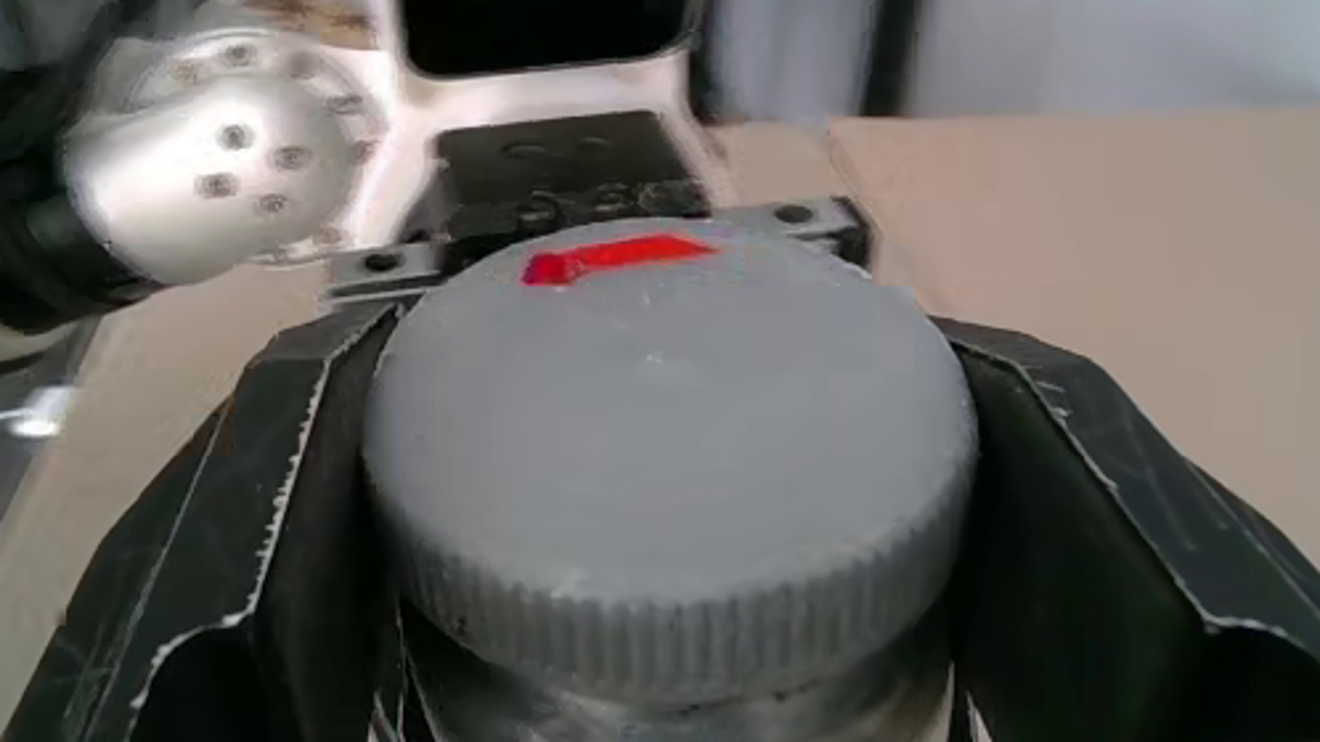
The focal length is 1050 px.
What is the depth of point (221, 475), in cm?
6.7
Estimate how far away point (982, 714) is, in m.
0.075
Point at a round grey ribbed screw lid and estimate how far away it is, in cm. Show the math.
Position in the image: (666, 480)
Opposite edges: (367, 461), (971, 461)
Apparent size = 971 - 367 = 604 px
Real size ≈ 4.3 cm
Distance from the camera = focal length · real size / apparent size = 1050 · 4.3 / 604 = 7.5 cm
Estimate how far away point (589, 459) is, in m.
0.073
